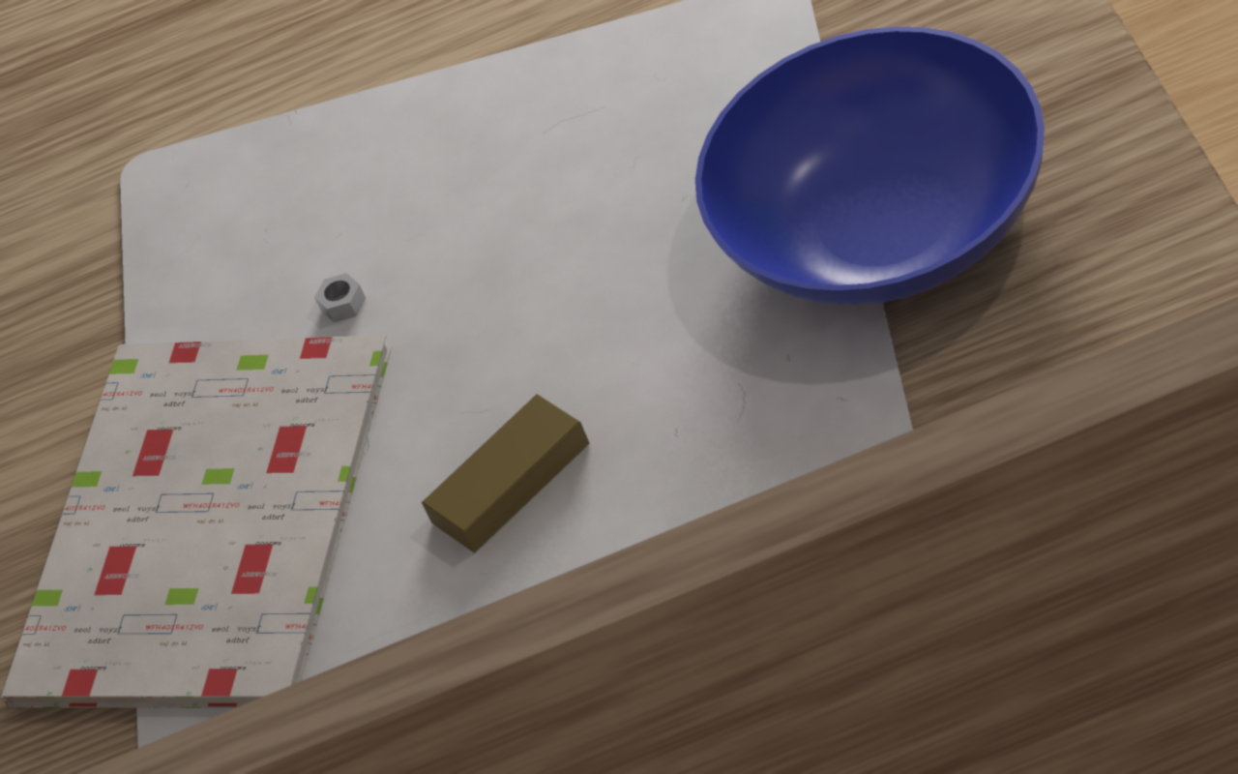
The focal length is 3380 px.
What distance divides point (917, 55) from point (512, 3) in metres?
0.243

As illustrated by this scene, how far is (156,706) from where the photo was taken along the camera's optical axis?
1.456 meters

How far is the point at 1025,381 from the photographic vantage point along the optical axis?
57.11 inches

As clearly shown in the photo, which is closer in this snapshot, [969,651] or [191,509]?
[969,651]

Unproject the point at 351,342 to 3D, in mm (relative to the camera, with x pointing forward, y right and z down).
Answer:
(1552, -123, -21)

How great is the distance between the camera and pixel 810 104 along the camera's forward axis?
5.100 feet

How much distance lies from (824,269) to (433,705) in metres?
0.723

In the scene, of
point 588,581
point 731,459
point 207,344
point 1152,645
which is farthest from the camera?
point 207,344

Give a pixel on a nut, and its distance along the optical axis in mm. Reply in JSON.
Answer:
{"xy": [338, 289], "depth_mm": 1583}

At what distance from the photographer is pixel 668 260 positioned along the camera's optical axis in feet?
5.072

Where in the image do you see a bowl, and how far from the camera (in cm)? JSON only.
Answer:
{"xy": [871, 164], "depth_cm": 154.5}

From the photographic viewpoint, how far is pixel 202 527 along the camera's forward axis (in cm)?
150.3

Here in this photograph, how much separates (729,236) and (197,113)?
330 mm

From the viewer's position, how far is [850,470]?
821 millimetres

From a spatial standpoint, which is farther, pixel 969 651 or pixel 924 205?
pixel 924 205

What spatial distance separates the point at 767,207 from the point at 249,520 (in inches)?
10.78

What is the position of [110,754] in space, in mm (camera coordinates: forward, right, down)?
(1451, -218, 158)

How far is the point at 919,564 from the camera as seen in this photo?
0.829 meters

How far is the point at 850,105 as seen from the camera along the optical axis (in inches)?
61.24
